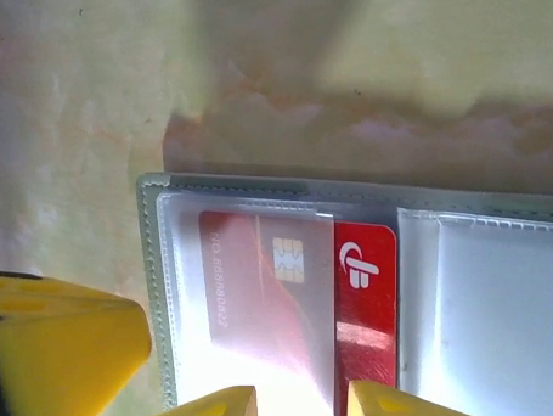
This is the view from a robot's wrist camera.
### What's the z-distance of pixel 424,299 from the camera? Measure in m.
0.099 m.

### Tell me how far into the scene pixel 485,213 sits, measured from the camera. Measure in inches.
Looks like 3.5 in.

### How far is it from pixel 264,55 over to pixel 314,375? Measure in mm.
About 80 mm, straight-line.

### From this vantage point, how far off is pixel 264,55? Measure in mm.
About 119 mm from the camera.

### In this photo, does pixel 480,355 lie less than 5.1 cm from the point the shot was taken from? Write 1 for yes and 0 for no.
0

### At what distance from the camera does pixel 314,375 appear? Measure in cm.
11.5 cm, roughly.

